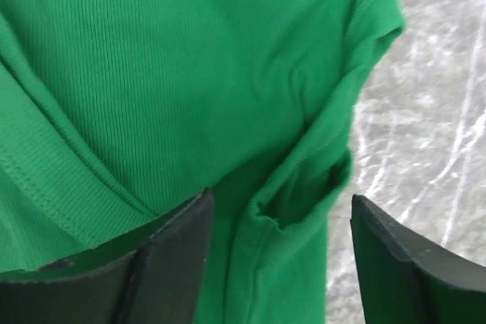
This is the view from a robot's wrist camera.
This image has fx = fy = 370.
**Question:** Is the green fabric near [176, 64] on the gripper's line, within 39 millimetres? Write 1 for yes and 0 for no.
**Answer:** 0

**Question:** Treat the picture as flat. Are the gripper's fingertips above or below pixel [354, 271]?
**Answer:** above

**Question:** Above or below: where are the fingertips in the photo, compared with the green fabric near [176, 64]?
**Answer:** below

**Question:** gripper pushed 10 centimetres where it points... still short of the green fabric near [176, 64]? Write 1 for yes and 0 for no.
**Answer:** 0

